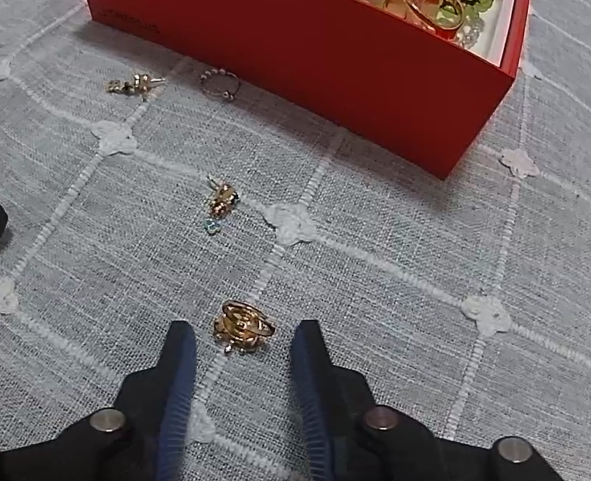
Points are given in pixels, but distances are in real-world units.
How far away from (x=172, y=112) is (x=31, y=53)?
79 millimetres

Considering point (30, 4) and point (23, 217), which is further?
point (30, 4)

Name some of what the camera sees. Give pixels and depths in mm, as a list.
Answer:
- red box (334, 72): 146 mm
- gold earring (241, 326): 127 mm

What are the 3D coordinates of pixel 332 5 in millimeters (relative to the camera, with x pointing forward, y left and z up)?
(122, -13, 71)

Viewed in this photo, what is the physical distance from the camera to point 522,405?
0.125 metres

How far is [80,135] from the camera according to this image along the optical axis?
147 mm

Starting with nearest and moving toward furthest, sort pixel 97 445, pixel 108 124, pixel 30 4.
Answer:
1. pixel 97 445
2. pixel 108 124
3. pixel 30 4

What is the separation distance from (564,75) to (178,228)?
8.62 inches

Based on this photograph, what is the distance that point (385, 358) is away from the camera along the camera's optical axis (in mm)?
128

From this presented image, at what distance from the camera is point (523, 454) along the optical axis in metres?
0.069

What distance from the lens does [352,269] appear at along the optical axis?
14.0cm

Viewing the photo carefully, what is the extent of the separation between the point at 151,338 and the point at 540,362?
0.415 ft

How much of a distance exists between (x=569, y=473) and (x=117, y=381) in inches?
5.88

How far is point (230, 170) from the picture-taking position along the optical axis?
0.150 meters

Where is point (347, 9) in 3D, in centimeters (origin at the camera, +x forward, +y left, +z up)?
(12.0, -1.7, 6.9)

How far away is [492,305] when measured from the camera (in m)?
0.138

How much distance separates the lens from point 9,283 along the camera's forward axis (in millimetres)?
120

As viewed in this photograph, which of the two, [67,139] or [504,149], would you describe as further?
[504,149]
